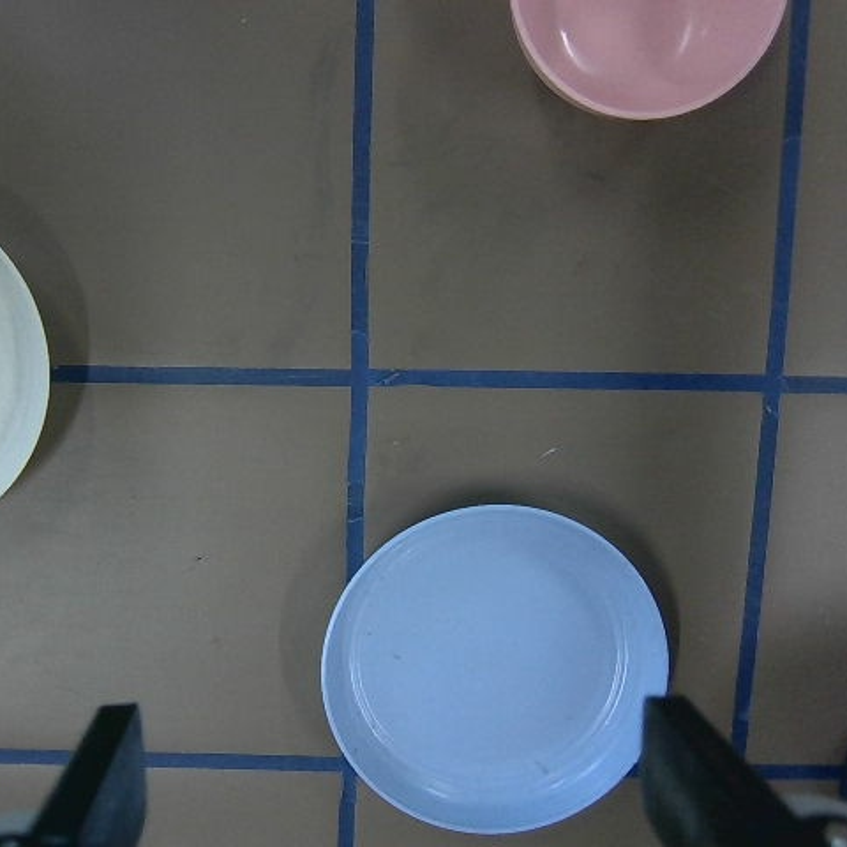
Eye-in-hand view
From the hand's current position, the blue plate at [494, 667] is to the right.
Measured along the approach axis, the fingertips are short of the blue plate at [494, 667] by 32.2 centimeters.
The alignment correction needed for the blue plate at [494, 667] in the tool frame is 8.8 centimeters right and 12.6 centimeters down.
